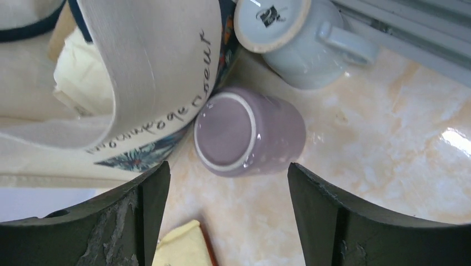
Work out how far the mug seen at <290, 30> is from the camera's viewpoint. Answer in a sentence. The scene depth at the mug seen at <290, 30> is 17.2 cm.
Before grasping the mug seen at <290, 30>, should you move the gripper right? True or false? True
